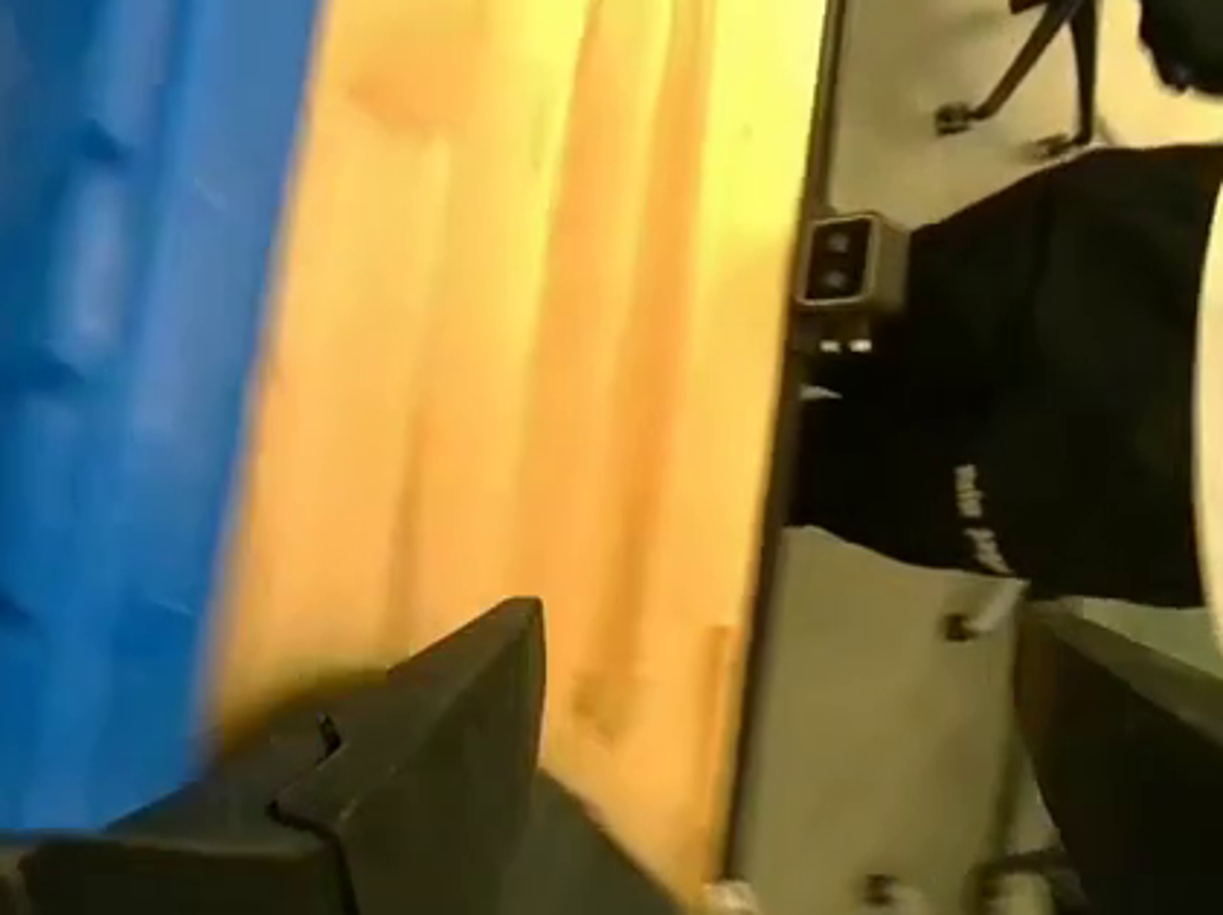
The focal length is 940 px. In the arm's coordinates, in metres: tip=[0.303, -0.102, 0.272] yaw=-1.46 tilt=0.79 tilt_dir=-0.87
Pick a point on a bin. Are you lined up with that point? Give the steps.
Bin: pixel (33, 94)
Going straight down, the gripper lands at: (220, 571)
Error right in the picture ≈ -0.059 m
Error up in the picture ≈ 0.139 m
Picture right, in the arm's axes = (cos(yaw), sin(yaw)) = (cos(-1.46), sin(-1.46)) = (0.111, -0.994)
Picture up, in the arm's axes = (-sin(yaw), cos(yaw)) = (0.994, 0.111)
Move = error right × picture right + error up × picture up = -0.059 × (0.111, -0.994) + 0.139 × (0.994, 0.111) = (0.132, 0.074) m
Target = tip + move = (0.303, -0.102) + (0.132, 0.074) = (0.435, -0.028) m
Distance to move = √(0.132² + 0.074²) = 0.151 m
Lined up (within 0.02 m)? 0.151 ≥ 0.02, so no
